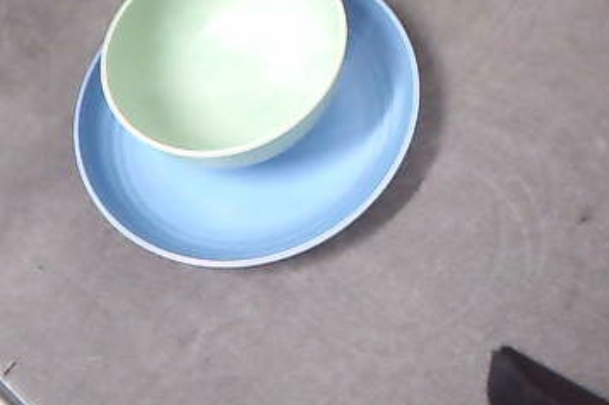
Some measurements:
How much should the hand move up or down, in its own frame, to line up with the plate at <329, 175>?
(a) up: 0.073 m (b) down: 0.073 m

(b) down: 0.073 m

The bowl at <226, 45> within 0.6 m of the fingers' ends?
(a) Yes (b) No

(a) Yes

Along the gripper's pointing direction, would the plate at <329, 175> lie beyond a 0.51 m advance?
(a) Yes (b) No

(b) No

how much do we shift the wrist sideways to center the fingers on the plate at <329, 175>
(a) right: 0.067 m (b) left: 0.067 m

(a) right: 0.067 m

